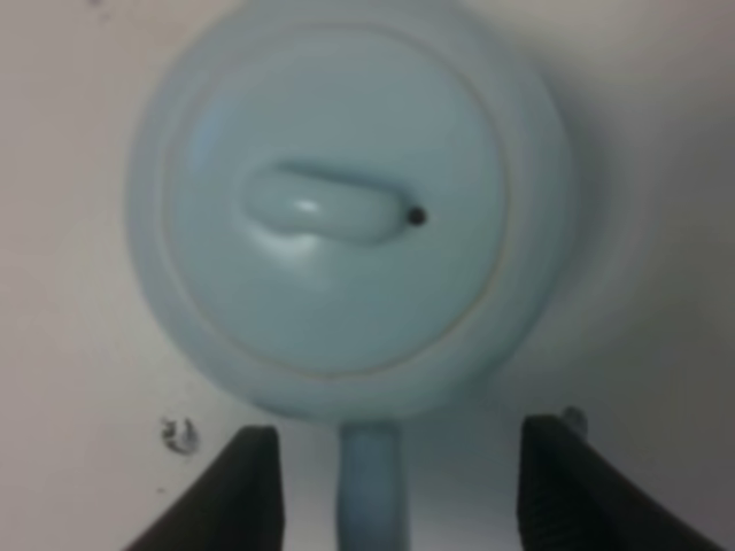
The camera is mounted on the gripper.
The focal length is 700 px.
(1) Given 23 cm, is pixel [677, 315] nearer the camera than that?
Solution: Yes.
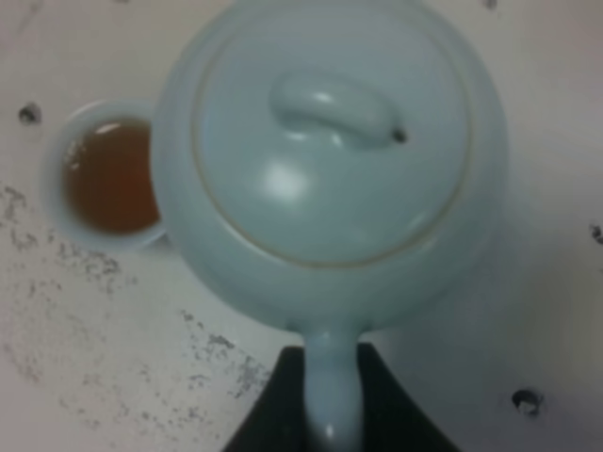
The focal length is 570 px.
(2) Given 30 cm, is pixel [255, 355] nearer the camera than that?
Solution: Yes.
